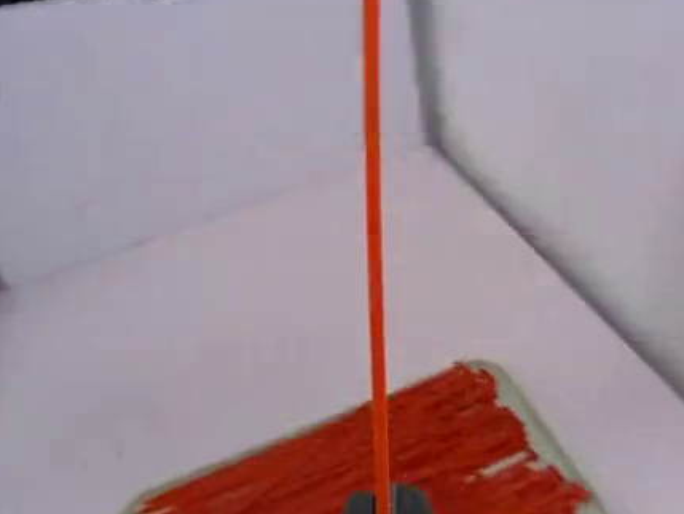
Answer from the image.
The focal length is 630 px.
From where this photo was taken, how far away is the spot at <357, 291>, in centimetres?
72.7 cm.
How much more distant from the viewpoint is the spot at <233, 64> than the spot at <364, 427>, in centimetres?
22.5 cm.
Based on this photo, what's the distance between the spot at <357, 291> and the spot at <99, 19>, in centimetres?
41.4 cm.
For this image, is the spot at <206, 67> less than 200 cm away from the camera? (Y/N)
Y.
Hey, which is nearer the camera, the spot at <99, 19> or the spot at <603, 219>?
The spot at <603, 219>.
